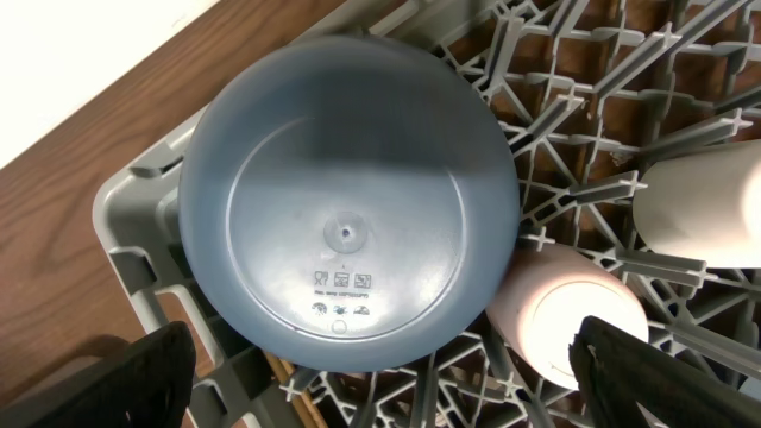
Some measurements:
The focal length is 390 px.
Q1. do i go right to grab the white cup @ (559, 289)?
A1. yes

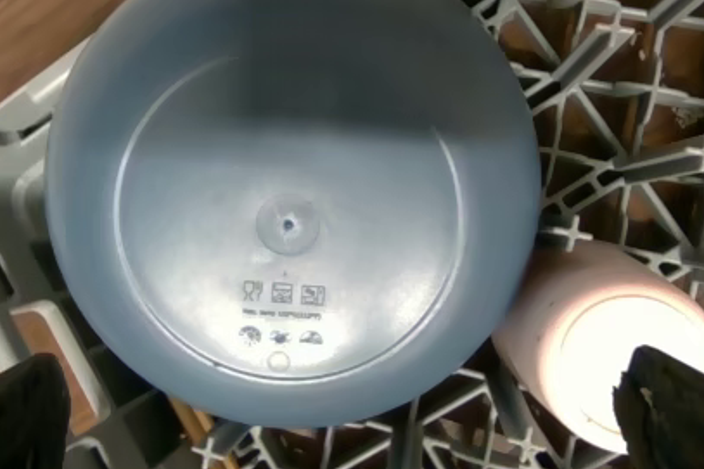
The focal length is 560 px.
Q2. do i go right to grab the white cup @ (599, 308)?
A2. yes

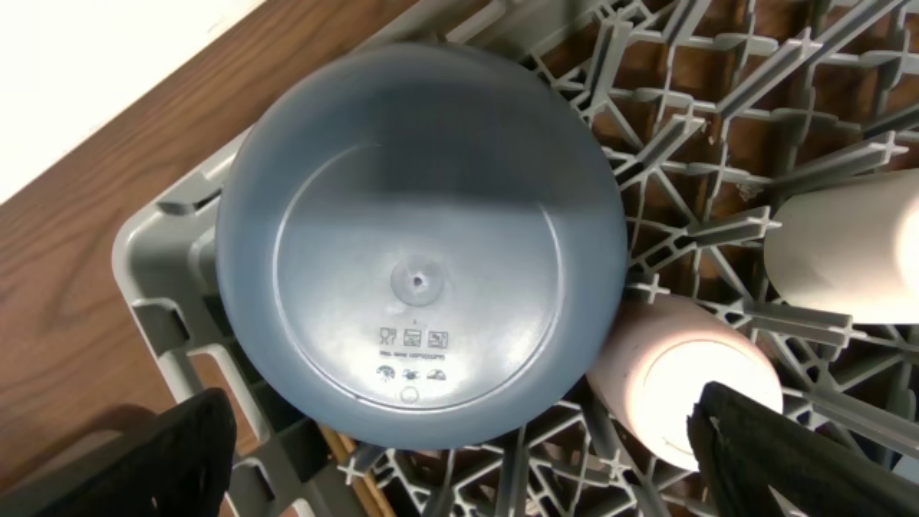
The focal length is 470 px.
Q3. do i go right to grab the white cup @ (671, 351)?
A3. yes

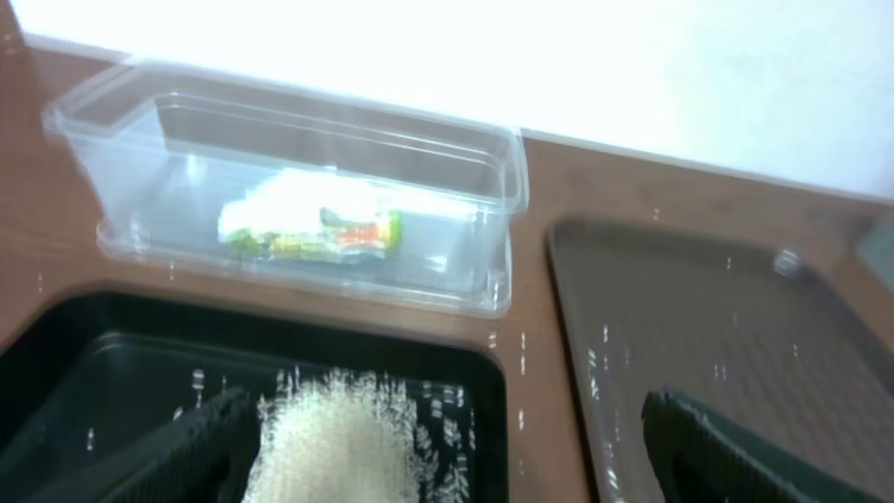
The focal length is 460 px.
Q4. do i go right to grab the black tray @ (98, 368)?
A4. no

